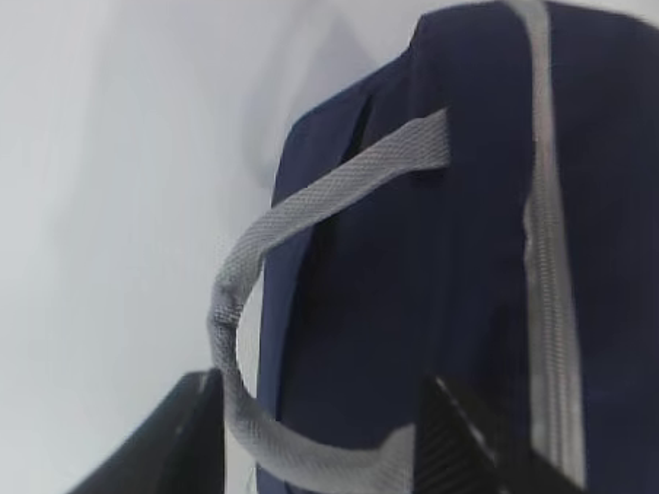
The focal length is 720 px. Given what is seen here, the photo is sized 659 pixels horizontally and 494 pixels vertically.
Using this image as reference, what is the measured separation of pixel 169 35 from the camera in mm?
430

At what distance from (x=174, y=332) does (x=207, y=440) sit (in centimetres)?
31.9

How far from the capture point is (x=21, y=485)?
393mm

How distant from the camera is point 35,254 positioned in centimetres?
41.0

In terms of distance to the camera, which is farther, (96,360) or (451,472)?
(96,360)

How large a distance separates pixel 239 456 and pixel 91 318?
0.378 ft

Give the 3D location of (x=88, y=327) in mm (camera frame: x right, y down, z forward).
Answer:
(-138, 46, 407)

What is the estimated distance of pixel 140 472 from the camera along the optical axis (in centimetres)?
8.4

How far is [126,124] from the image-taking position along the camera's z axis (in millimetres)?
424

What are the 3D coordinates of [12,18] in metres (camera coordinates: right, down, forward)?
(-0.190, -0.137, 0.426)

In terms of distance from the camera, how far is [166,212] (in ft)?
1.38

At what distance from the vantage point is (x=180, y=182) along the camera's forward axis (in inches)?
16.65

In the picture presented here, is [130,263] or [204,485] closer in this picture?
[204,485]

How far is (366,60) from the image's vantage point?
437 mm

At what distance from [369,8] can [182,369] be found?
0.803 ft

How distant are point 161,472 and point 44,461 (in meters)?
0.35

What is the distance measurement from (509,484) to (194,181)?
0.36m

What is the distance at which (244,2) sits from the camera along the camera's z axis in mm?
434

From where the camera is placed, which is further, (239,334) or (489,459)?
(239,334)

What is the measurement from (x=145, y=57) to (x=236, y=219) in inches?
4.46

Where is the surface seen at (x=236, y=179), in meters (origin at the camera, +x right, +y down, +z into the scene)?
(-0.055, -0.040, 0.426)
